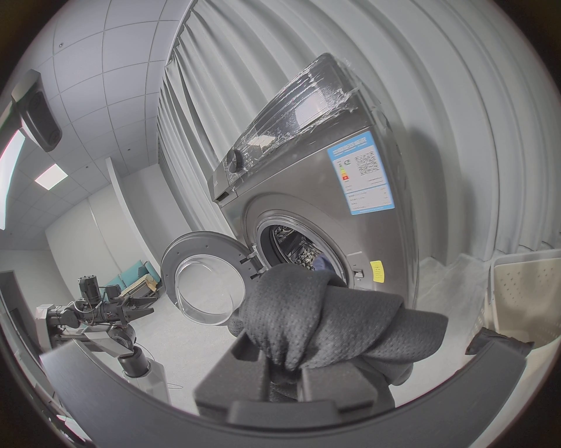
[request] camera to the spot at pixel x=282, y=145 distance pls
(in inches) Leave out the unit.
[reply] 9.8
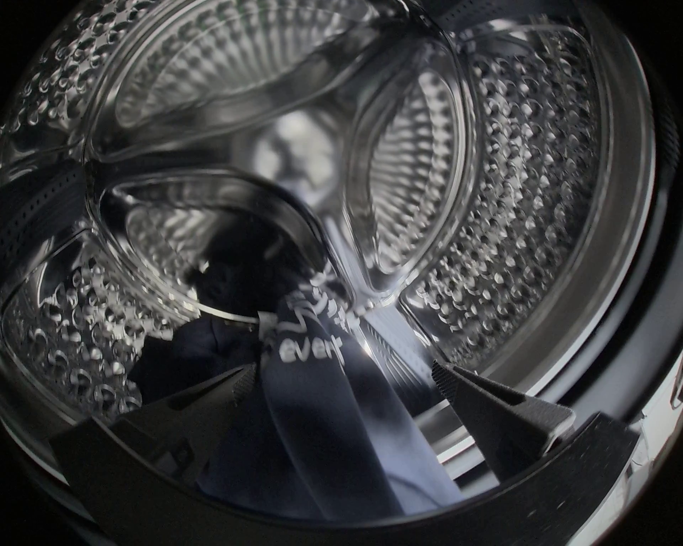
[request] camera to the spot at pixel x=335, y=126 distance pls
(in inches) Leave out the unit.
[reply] 5.7
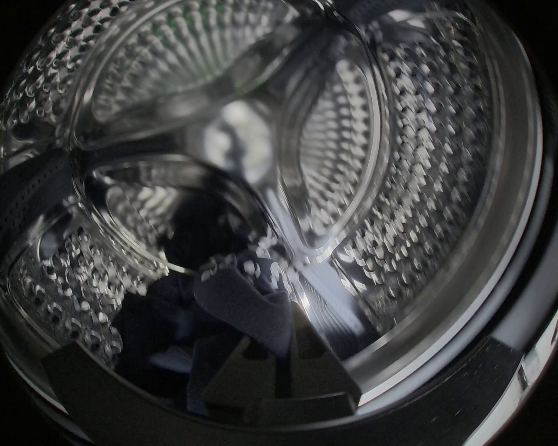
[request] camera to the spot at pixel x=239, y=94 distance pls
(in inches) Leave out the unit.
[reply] 5.4
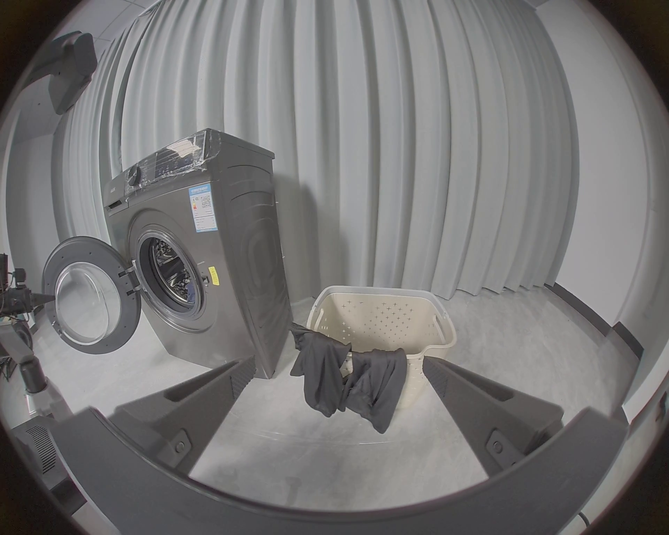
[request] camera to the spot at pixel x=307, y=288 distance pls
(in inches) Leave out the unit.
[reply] 45.0
